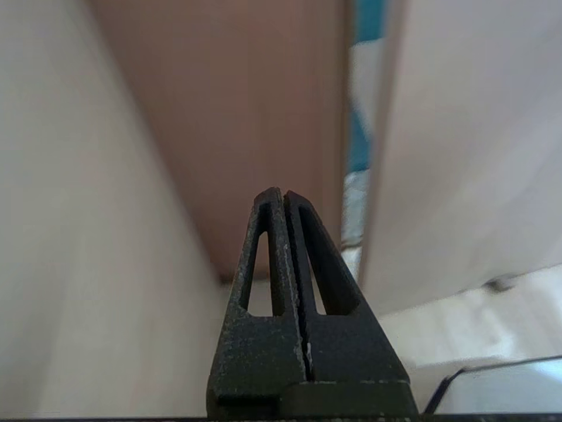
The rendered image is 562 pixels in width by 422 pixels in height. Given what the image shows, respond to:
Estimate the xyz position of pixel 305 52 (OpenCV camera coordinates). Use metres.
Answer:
(0.044, -0.293, 0.712)

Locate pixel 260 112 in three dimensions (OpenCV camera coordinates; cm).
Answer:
(-4.5, -20.5, 79.5)

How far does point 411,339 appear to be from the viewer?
850 millimetres

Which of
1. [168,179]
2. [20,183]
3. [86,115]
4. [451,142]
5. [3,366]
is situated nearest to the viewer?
[3,366]

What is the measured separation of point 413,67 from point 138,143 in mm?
443

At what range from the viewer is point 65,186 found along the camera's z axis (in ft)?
1.289

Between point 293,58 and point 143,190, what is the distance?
14.62 inches

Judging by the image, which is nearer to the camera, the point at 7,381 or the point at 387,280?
the point at 7,381

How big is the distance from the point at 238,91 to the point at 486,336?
2.389 feet

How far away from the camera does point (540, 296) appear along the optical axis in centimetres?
87.0

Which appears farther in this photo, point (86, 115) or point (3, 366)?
point (86, 115)

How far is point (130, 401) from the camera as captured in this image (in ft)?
1.428

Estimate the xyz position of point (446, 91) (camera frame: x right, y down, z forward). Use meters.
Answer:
(0.229, -0.166, 0.549)

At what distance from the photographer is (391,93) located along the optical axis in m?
0.550

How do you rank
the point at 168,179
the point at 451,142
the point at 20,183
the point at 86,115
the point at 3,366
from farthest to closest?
the point at 168,179
the point at 451,142
the point at 86,115
the point at 20,183
the point at 3,366

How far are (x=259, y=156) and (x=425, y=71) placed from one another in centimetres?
43.7

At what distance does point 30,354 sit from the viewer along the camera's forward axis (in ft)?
0.969

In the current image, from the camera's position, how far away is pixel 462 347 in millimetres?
829

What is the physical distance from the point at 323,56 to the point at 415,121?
0.787 feet

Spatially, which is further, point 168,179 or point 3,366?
point 168,179

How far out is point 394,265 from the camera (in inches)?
32.77

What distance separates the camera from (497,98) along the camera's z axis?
22.33 inches

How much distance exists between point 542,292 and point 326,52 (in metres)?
0.698
